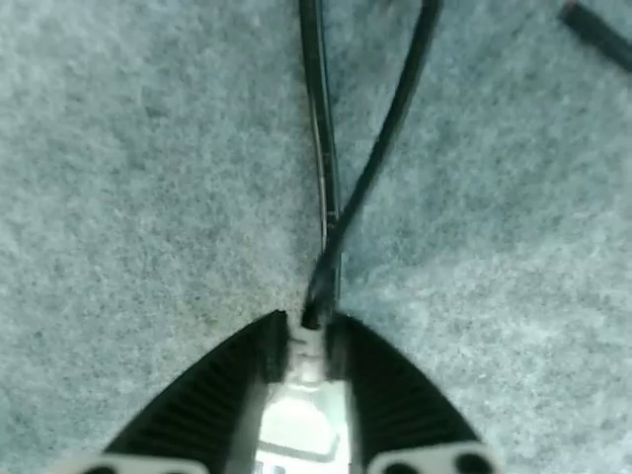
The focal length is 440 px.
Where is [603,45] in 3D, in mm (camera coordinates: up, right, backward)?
(47, 68, -108)

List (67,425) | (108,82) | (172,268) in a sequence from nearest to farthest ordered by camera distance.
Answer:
1. (108,82)
2. (172,268)
3. (67,425)

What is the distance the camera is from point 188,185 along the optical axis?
120 millimetres

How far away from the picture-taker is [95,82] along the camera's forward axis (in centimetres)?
10.9

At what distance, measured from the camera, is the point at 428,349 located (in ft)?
0.47

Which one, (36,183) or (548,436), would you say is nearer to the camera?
(36,183)

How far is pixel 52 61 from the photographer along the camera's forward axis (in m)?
0.11

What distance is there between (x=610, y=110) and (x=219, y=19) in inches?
3.94

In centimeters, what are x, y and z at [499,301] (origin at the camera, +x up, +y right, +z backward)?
(-2.0, 5.4, -13.8)

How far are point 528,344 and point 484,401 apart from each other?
1.04 inches

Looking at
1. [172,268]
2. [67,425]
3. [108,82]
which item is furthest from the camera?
[67,425]

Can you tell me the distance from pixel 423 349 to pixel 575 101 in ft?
0.27

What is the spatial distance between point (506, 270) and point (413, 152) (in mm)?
47

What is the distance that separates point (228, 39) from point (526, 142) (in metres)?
0.08

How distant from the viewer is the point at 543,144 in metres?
0.12

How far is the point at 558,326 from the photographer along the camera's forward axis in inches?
5.60

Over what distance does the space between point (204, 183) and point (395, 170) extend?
51 mm

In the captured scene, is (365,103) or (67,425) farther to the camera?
(67,425)

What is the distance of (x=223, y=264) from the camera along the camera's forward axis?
130 mm

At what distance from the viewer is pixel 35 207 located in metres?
0.12

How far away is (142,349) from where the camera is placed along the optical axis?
0.462ft

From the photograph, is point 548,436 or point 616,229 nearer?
point 616,229

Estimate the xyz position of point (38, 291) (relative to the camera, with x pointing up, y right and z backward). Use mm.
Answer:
(-16, -85, -132)
